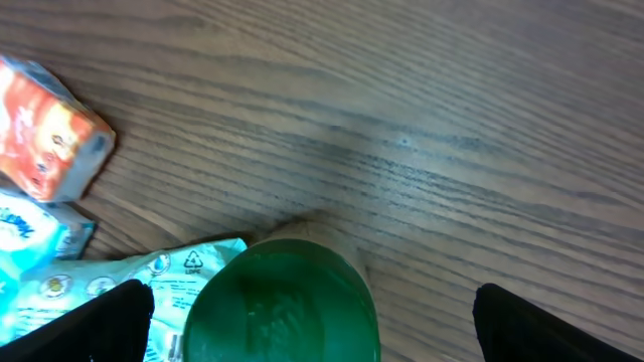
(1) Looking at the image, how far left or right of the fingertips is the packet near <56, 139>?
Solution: Something like 13.6cm to the left.
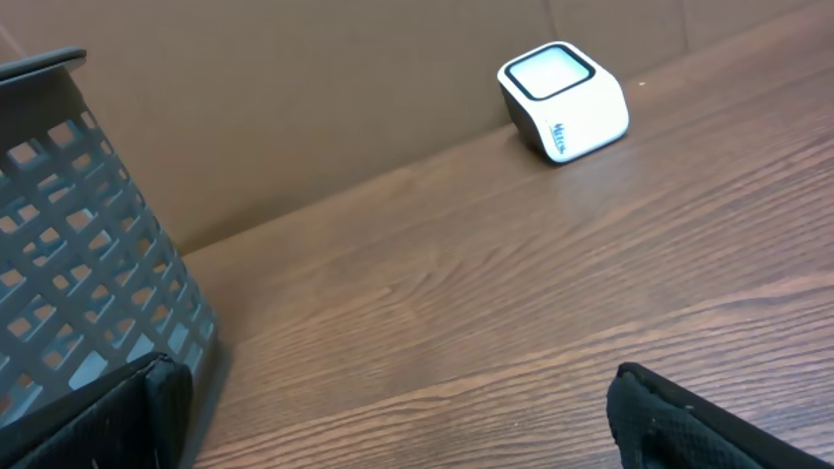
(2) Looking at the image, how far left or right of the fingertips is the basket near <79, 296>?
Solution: Something like 18.9cm to the left.
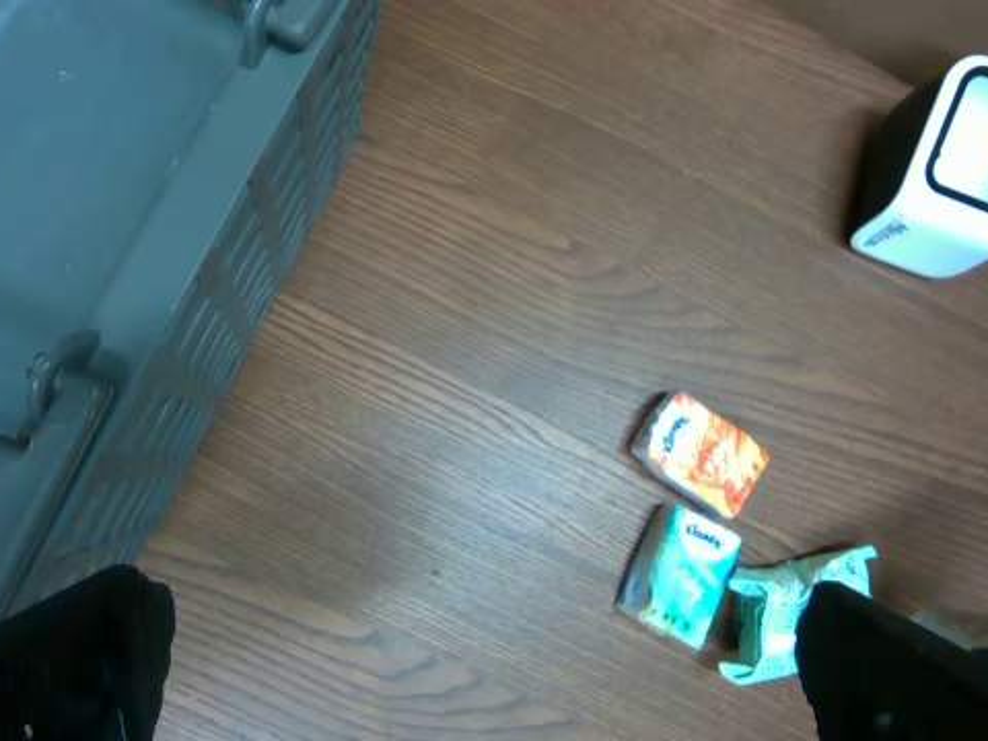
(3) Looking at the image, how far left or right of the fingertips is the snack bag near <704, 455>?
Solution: Something like 14.1cm to the right.
